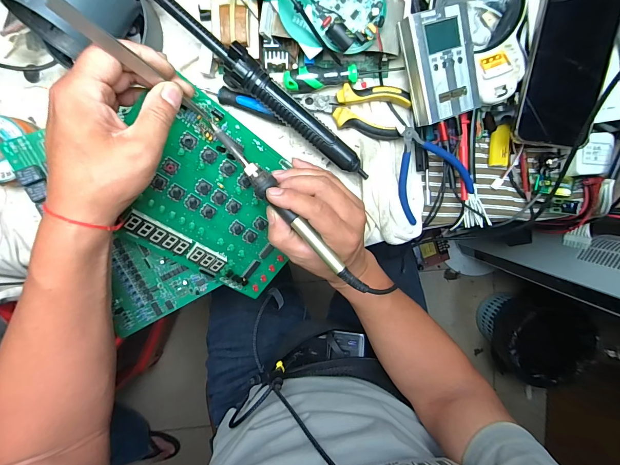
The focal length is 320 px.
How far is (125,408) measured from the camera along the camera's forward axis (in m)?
1.040

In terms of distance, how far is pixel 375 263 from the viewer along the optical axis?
37.6 cm

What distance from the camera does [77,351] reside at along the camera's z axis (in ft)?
0.843

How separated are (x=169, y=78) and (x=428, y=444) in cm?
47.1

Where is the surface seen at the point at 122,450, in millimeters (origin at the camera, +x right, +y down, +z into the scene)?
(-579, 674, 990)

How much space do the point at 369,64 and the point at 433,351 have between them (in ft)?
1.113

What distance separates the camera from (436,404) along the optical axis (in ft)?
1.214

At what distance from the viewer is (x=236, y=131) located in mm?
309

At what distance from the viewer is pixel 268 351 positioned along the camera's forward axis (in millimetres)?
515

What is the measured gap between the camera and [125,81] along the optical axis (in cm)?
23.9

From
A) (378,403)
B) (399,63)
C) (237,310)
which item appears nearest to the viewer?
(399,63)

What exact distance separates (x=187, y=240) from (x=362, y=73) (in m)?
0.267

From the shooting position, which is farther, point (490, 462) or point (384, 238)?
point (384, 238)

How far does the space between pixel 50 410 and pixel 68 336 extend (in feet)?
0.193

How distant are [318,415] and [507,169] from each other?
0.367 meters

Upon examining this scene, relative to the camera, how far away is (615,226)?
673mm

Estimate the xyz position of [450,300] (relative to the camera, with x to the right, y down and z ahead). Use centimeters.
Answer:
(49.4, 23.8, 112.1)

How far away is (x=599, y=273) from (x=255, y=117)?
0.762 meters

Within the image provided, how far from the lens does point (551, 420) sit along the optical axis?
44.66 inches

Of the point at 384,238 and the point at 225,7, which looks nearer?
the point at 225,7

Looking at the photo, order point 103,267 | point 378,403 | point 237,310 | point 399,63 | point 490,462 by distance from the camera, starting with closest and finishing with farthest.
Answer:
point 103,267
point 490,462
point 399,63
point 378,403
point 237,310

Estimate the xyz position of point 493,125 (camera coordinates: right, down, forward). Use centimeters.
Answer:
(21.2, -12.4, 37.0)
